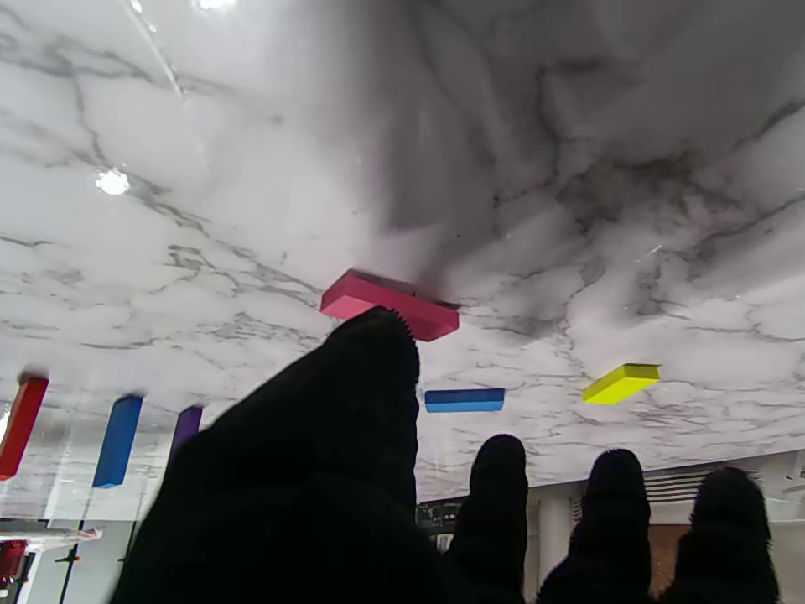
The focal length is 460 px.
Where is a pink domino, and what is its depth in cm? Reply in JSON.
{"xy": [354, 294], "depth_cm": 14.1}
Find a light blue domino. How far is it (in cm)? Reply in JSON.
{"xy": [447, 401], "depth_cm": 25.0}
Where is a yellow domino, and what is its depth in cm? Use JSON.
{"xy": [630, 378], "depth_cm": 22.5}
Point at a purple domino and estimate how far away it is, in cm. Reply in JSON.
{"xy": [189, 416], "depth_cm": 25.7}
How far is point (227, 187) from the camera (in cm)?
10.6
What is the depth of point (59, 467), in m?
0.39
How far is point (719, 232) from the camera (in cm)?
13.1
